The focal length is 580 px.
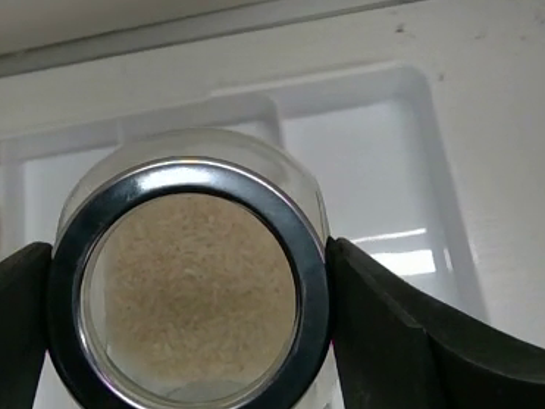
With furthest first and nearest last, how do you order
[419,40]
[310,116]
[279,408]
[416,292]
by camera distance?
[419,40], [310,116], [279,408], [416,292]

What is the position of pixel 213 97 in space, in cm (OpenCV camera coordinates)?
(-3.7, -6.7, 36.1)

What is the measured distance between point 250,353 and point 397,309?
64mm

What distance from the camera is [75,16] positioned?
410 millimetres

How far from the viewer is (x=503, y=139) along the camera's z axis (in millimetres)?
390

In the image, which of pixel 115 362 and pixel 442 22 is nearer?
pixel 115 362

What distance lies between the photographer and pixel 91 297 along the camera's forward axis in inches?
5.67

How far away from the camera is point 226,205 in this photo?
14.8 cm

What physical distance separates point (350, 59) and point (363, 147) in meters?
0.072

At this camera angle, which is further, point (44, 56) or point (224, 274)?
point (44, 56)

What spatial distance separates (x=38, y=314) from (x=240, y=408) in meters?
0.051

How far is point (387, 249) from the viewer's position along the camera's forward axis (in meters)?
0.364

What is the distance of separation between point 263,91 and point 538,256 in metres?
0.193

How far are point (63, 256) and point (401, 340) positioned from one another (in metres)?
0.081

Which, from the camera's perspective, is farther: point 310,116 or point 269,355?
point 310,116

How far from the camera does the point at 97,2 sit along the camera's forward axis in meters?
0.401

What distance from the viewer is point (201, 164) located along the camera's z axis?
0.146 metres

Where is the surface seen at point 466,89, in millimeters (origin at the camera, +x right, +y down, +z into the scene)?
(129, -78, 402)

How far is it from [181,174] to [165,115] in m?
0.235

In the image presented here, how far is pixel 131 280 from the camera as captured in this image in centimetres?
15.5

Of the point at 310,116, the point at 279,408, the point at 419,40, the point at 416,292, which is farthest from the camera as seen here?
the point at 419,40

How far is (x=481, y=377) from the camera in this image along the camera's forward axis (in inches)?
2.66

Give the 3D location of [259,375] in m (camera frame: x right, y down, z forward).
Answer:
(-0.004, 0.043, 0.148)
